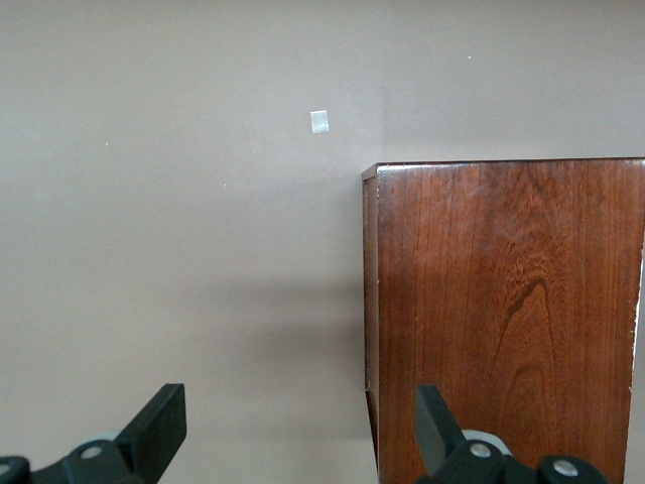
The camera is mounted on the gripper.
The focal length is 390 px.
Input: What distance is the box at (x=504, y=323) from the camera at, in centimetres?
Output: Somewhere near 38.1 centimetres.
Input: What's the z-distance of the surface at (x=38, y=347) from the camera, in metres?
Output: 0.608 metres from the camera.
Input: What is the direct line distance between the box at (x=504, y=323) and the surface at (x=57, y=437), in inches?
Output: That's roughly 27.5 inches.
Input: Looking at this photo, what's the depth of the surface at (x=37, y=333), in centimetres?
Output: It's 60.4 centimetres away.
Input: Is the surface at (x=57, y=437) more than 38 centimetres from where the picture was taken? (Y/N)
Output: Y
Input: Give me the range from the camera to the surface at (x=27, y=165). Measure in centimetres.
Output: 56.8 centimetres from the camera.
